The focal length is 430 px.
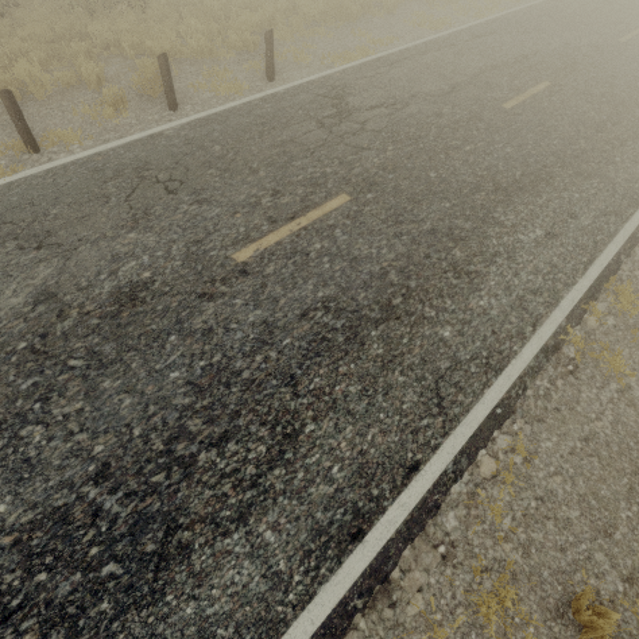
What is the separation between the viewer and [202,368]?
4929mm

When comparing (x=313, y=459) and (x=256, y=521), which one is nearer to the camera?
(x=256, y=521)

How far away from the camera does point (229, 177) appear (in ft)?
23.3

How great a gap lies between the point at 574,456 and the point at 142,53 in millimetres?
11789

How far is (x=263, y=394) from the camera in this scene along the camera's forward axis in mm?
4794

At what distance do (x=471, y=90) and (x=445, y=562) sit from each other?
9747 millimetres

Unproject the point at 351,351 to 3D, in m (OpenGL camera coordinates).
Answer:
(0.40, -0.38, -5.20)

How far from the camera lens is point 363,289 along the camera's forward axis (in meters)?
5.78

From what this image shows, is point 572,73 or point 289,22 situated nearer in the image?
point 572,73

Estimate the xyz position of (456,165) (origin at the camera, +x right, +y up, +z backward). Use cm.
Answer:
(255, 286, -773)

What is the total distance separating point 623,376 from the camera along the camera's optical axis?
5.44 m

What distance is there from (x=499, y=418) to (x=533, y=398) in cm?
62

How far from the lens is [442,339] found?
213 inches

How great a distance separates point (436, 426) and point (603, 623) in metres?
2.16

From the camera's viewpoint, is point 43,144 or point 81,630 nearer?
point 81,630

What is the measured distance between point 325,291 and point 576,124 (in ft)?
25.1

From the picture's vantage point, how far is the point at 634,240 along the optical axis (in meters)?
7.04

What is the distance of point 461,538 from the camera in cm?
422

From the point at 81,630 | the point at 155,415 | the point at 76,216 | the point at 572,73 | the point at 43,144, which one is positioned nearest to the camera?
the point at 81,630

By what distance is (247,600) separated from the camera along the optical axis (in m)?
3.72

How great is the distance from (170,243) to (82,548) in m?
3.71

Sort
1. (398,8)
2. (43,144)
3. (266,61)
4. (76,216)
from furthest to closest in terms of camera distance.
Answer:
(398,8) → (266,61) → (43,144) → (76,216)

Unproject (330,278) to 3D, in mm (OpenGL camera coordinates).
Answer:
(177, 563, -5852)
